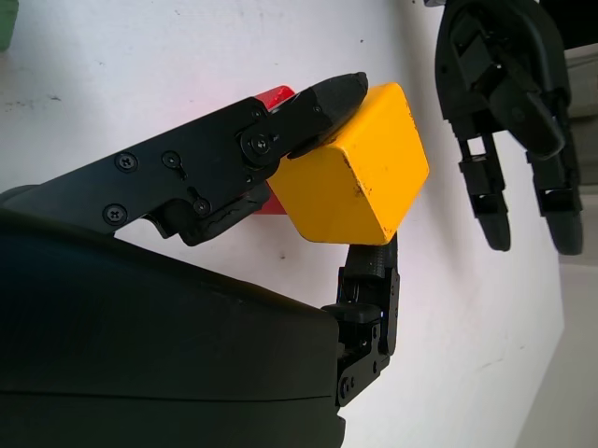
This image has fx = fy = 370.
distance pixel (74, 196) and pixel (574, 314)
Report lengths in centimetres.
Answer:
about 104.0 cm
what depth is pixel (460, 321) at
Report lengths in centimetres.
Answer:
about 43.9 cm
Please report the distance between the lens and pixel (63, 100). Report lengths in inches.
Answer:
about 6.1 in
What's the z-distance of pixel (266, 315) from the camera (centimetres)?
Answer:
about 7.4 cm
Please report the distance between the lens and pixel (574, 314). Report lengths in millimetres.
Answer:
about 841 mm
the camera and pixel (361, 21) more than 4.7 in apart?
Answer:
yep
